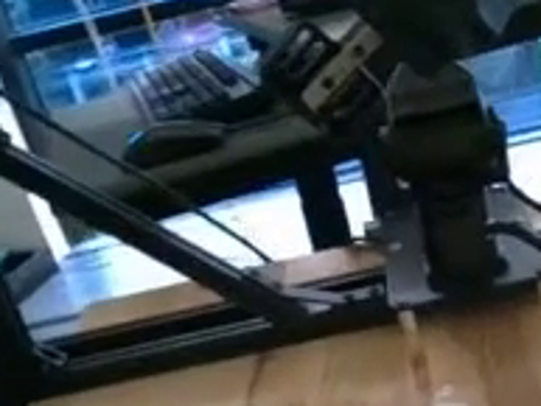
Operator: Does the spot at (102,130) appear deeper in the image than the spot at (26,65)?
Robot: no
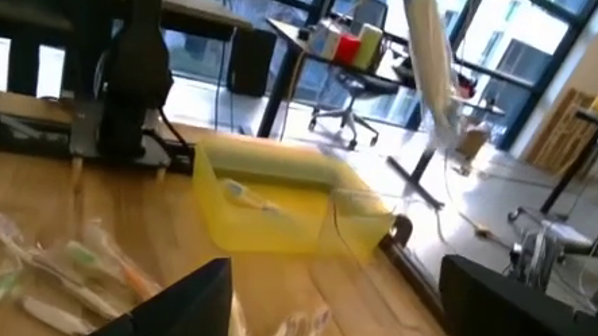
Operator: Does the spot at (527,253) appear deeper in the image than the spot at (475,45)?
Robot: no
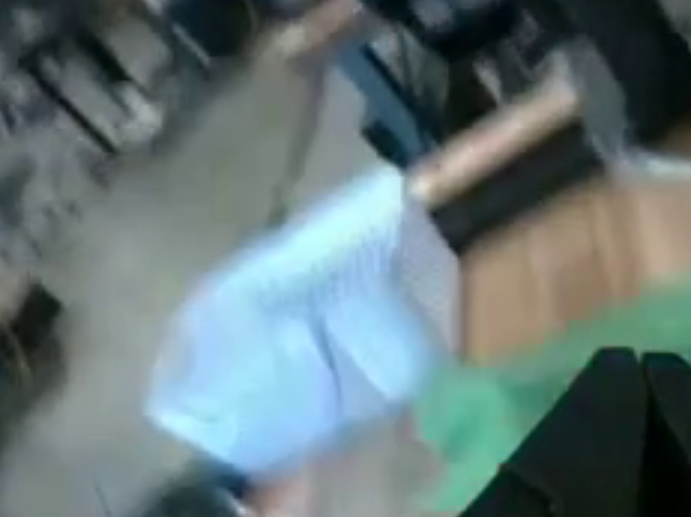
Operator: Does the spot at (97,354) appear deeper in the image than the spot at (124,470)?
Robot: yes
